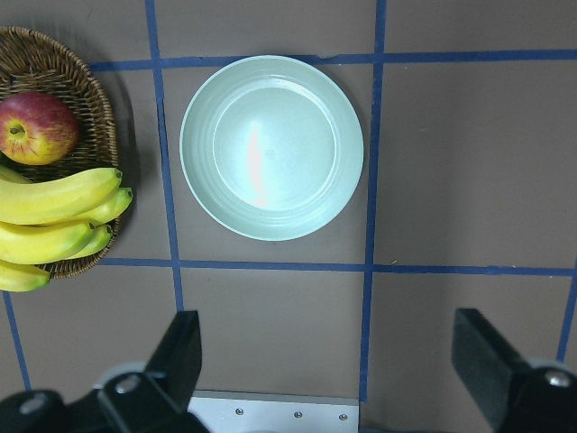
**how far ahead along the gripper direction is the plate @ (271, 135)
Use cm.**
32.4 centimeters

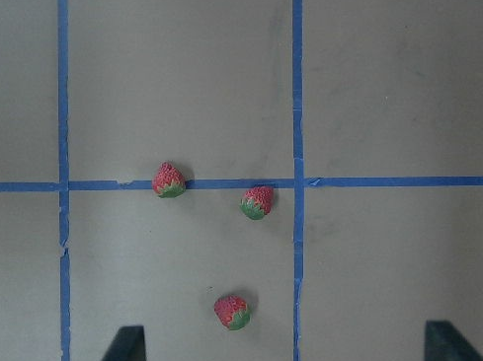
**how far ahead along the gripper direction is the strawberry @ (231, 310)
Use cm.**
28.6 centimeters

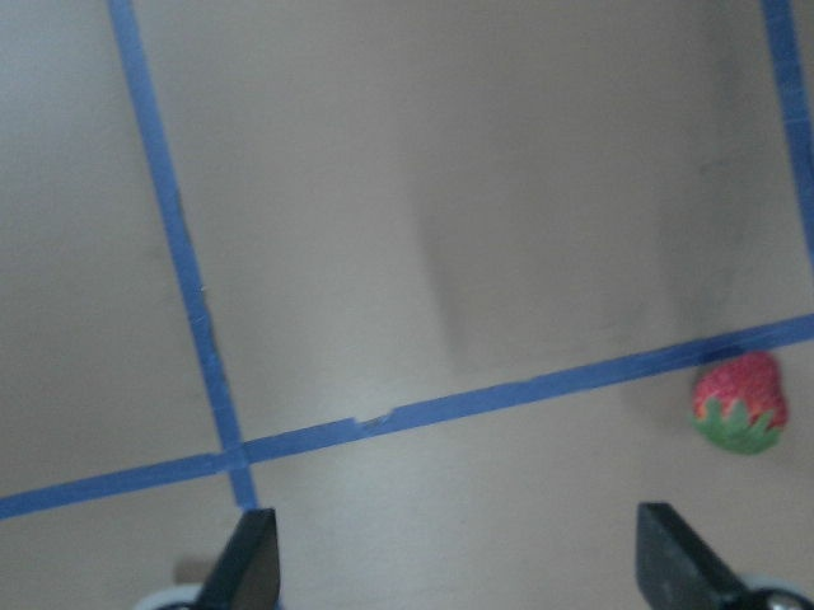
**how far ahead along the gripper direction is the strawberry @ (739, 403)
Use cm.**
4.9 centimeters

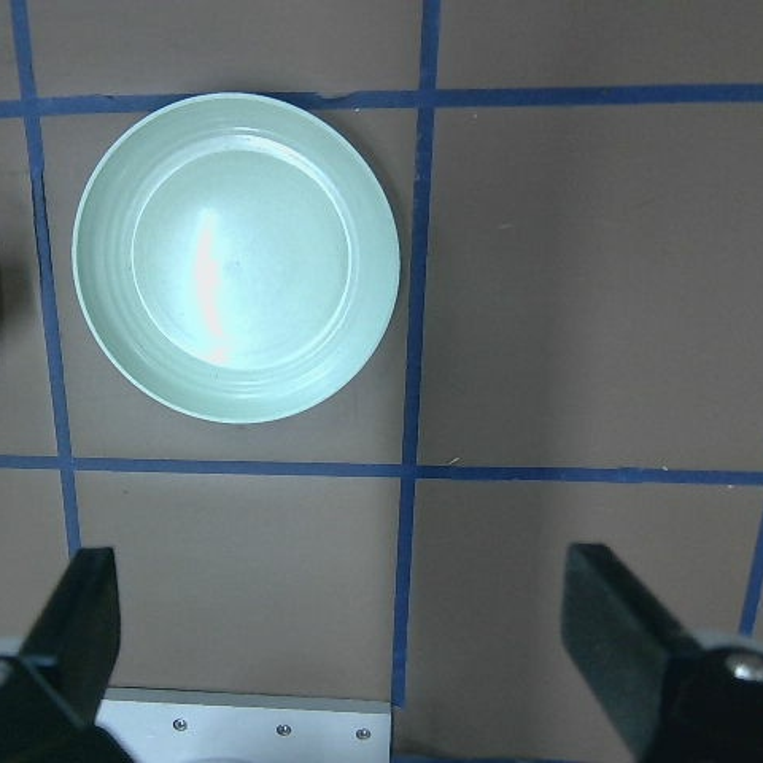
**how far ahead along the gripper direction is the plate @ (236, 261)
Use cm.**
32.1 centimeters

